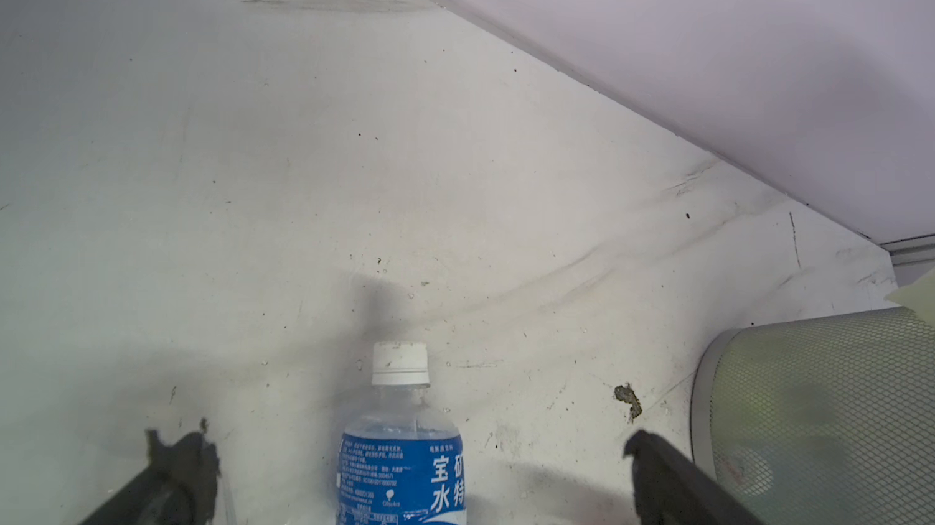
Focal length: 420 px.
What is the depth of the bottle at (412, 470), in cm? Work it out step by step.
Actual size ≈ 6.0 cm
Edges: (338, 469), (464, 472)
Size in the image = √((464 - 338)² + (472 - 469)²) = 126 px
Depth = focal length · actual size / size in the image = 420 · 6.0 / 126 = 20.0 cm
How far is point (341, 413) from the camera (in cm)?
24.0
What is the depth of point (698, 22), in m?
0.380
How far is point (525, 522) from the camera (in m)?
0.271
